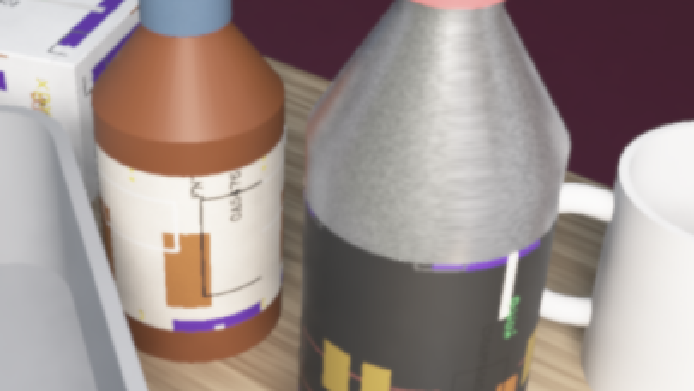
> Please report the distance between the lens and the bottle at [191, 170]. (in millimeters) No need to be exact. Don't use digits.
three hundred eighty-eight millimetres
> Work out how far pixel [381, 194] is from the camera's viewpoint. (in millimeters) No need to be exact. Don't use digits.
three hundred one millimetres
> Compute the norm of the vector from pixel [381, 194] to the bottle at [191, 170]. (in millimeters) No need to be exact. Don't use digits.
one hundred five millimetres
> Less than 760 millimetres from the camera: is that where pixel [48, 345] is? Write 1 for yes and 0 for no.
1
